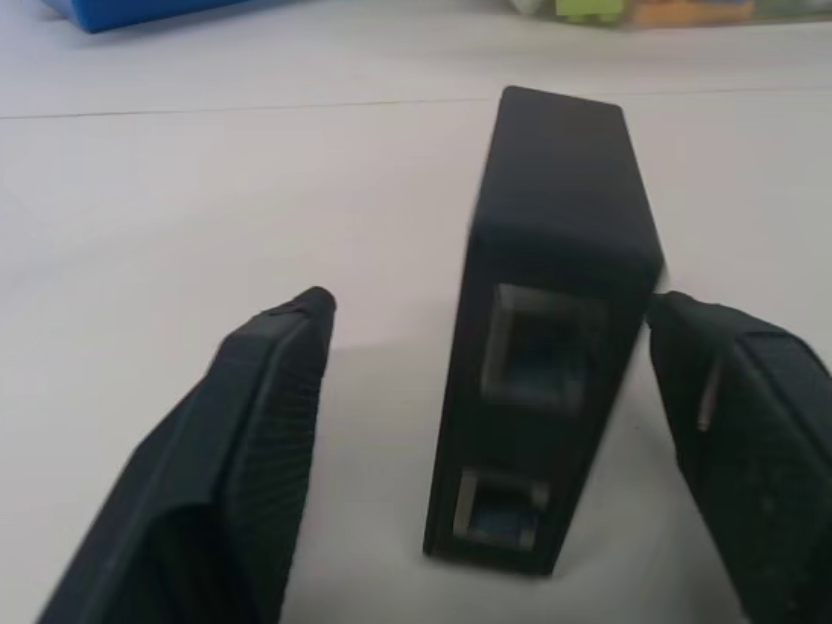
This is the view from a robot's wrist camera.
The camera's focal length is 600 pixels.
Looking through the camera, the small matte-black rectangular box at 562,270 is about 2.6 inches away.
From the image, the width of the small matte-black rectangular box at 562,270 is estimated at 0.8 inches.
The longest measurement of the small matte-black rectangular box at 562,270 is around 3.0 inches.
